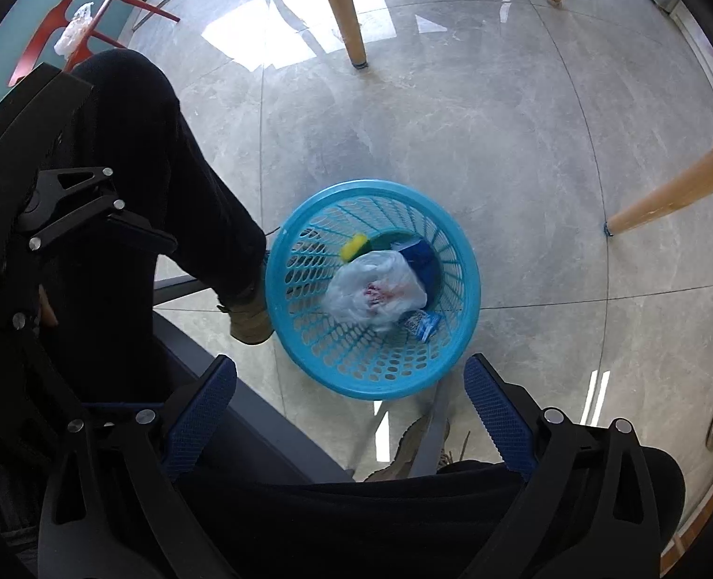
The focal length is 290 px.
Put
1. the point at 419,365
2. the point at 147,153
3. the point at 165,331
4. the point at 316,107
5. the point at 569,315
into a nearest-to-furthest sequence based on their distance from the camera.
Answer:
1. the point at 147,153
2. the point at 165,331
3. the point at 419,365
4. the point at 569,315
5. the point at 316,107

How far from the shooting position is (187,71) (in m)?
0.710

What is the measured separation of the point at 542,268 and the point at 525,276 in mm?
43

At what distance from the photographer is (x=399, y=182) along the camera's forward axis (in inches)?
21.66

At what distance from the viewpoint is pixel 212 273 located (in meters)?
0.362

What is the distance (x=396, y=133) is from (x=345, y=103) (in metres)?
0.150

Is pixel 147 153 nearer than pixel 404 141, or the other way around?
pixel 147 153

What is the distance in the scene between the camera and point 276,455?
170mm

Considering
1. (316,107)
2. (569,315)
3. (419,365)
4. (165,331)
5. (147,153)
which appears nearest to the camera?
(147,153)

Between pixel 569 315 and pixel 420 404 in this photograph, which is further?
pixel 420 404

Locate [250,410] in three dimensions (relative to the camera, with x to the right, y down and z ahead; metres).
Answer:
(-0.077, 0.089, 0.190)

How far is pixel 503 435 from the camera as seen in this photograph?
8.0 centimetres

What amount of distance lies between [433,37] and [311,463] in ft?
2.691

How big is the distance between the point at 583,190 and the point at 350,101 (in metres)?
0.548

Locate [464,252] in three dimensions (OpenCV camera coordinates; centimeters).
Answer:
(12.8, -4.3, 32.7)

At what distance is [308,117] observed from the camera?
592 millimetres

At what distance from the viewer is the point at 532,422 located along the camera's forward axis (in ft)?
0.225

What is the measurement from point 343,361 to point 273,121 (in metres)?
0.596

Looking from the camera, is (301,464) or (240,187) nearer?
(301,464)

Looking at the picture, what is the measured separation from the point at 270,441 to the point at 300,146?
61.6 cm

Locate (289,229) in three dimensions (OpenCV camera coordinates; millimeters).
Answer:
(-86, -76, 359)

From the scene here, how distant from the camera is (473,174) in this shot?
0.505 m

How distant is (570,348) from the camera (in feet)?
1.560
